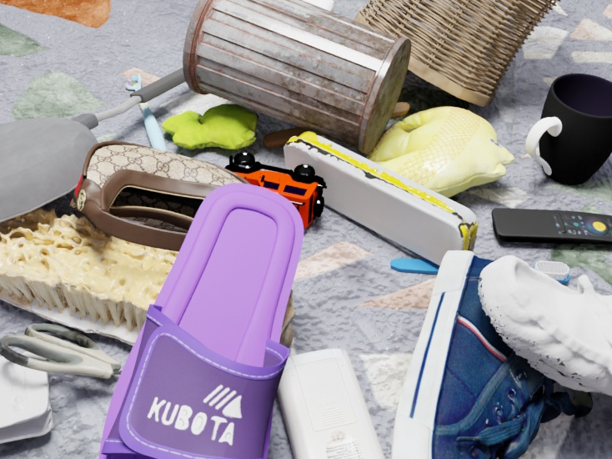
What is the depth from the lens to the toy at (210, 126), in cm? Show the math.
Edge pixels: (161, 126), (256, 127)
Actual span across the view ~ 10.0 cm
Apparent span = sqrt((256 - 161)**2 + (127 - 126)**2) = 95 px
Focal length ~ 770 px
Depth = focal length * actual span / apparent span = 770 * 10.0 / 95 = 81.1 cm
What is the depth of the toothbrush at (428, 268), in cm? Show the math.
Edge pixels: (389, 261), (570, 272)
Actual span across the view ~ 16.7 cm
Apparent span = sqrt((570 - 389)**2 + (272 - 261)**2) = 181 px
Depth = focal length * actual span / apparent span = 770 * 16.7 / 181 = 71.0 cm
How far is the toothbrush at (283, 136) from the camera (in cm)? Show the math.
Edge pixels: (263, 143), (410, 108)
Actual span across the view ~ 16.5 cm
Apparent span = sqrt((410 - 263)**2 + (143 - 108)**2) = 151 px
Depth = focal length * actual span / apparent span = 770 * 16.5 / 151 = 84.1 cm
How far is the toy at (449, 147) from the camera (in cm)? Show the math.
Edge pixels: (393, 123), (504, 176)
Actual span across the view ~ 12.7 cm
Apparent span = sqrt((504 - 393)**2 + (176 - 123)**2) = 123 px
Depth = focal length * actual span / apparent span = 770 * 12.7 / 123 = 79.5 cm
